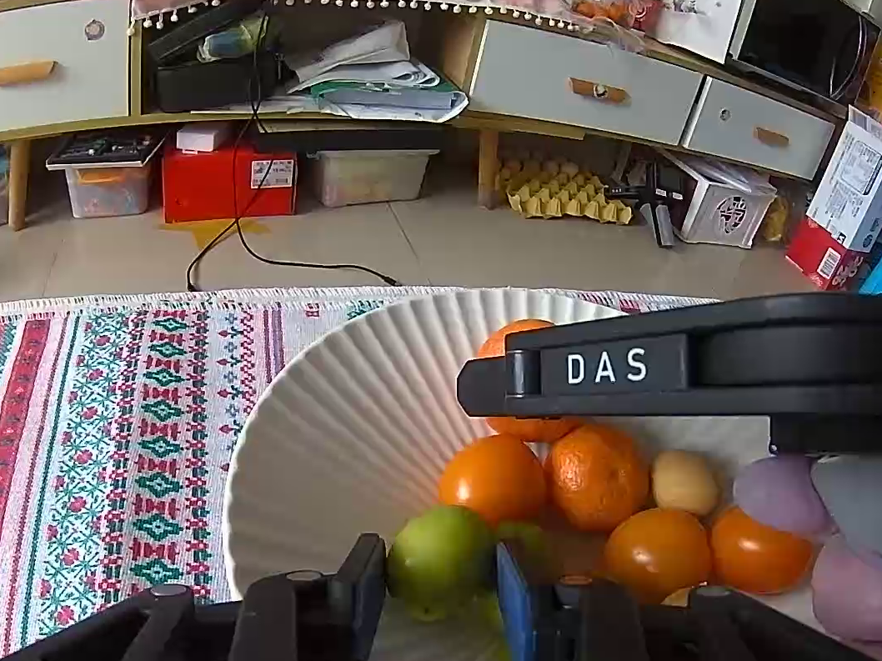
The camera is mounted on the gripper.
Q1. Someone facing the camera is told to glance toward the patterned cloth seen at (2, 471). With 12 o'clock straight ahead, should they glance nearer 3 o'clock or 9 o'clock?
A1. 3 o'clock

Q2. An arrow in the image starts at the small yellow fruit seen at (683, 475) and ends at the green fruit seen at (442, 553). Ignoring vertical movement, which way does it point, left or right?
A2. left

Q3. Swinging the camera right or left would put the small yellow fruit seen at (683, 475) farther from the centre of view. Which is it?
A3. left

